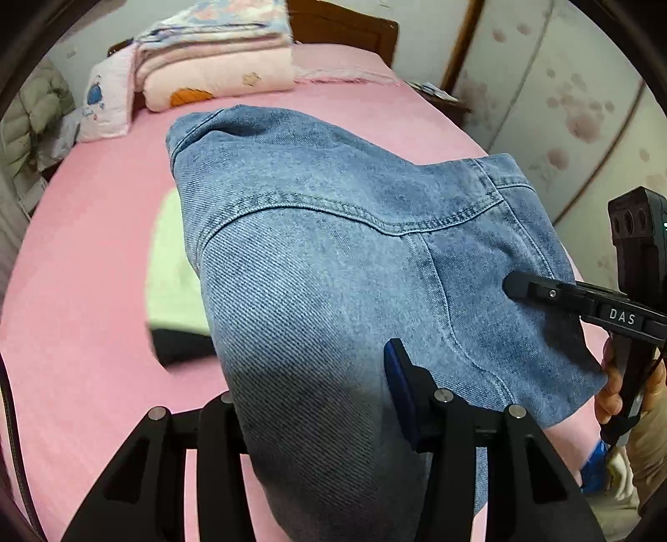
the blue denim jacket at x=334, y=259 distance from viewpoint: 10 centimeters
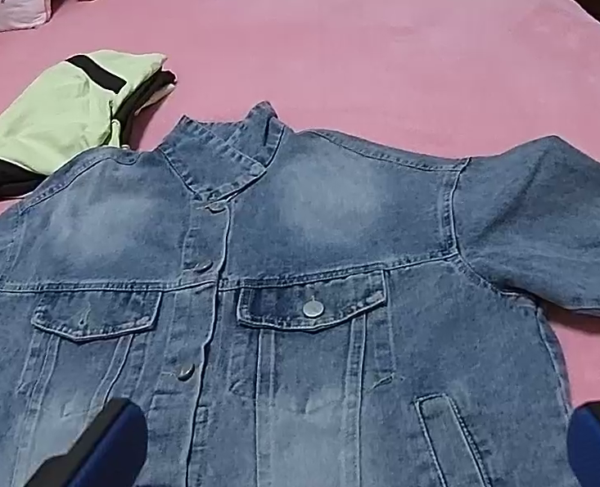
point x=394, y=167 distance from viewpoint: 53 centimeters
